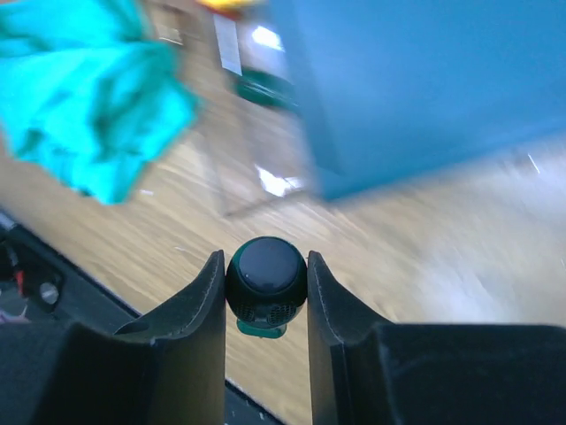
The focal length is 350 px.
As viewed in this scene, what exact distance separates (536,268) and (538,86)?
8.16 inches

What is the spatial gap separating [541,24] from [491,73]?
20mm

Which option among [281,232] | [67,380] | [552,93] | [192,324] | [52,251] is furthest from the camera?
[52,251]

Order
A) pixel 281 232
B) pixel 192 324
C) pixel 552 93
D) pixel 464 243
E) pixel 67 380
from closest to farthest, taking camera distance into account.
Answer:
pixel 67 380 → pixel 192 324 → pixel 552 93 → pixel 464 243 → pixel 281 232

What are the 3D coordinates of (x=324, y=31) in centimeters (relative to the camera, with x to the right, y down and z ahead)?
(1.5, -7.2, 13.7)

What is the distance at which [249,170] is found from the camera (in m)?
0.337

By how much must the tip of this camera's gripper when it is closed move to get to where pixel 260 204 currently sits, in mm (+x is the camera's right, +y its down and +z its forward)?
(-18, -30, 192)

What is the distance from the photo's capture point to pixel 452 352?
32mm

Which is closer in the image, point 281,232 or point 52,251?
point 281,232

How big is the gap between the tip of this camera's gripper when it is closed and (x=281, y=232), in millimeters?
190

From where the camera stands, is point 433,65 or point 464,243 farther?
point 464,243

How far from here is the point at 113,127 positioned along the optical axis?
1.103 ft

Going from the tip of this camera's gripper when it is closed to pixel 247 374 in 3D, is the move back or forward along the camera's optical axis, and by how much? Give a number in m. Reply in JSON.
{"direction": "back", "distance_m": 0.085}

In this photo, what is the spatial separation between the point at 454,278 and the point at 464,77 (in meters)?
0.213

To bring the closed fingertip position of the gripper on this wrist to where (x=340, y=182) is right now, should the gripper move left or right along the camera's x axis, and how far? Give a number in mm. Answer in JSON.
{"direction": "right", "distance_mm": 29}

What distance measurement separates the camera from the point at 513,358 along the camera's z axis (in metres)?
0.032

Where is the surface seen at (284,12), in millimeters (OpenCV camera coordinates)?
(0, -82, 140)

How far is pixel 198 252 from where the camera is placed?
14.87 inches

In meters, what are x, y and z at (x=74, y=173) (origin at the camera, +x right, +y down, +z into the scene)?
(-0.228, -0.045, 0.372)

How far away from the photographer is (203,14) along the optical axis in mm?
321

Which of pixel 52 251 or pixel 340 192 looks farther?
pixel 52 251

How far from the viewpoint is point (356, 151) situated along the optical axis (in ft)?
0.465

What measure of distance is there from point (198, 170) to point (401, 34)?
0.871ft

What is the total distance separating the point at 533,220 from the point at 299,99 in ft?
0.743

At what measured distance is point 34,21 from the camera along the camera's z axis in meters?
0.384

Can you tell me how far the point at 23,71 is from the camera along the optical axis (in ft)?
1.073

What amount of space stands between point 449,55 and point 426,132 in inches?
1.10
